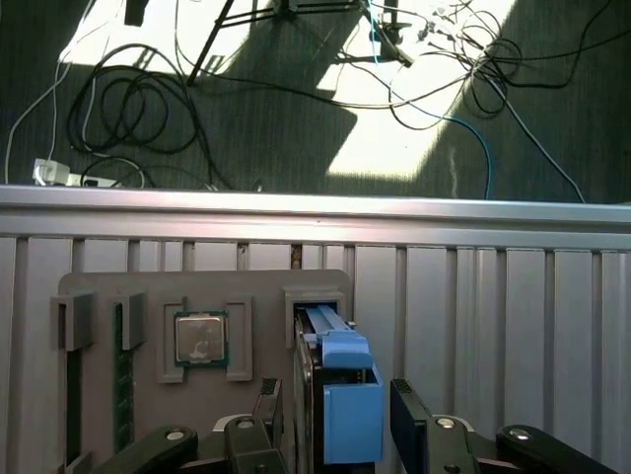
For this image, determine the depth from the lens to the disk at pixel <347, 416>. Close to 0.133m.
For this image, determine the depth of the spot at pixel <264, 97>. Close to 1.146m.
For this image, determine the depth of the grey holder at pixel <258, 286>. Close to 0.281m.
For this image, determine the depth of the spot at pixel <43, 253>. Close to 0.281m.
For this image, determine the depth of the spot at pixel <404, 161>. Close to 1.173m.
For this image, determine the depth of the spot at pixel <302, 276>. Close to 0.285m.
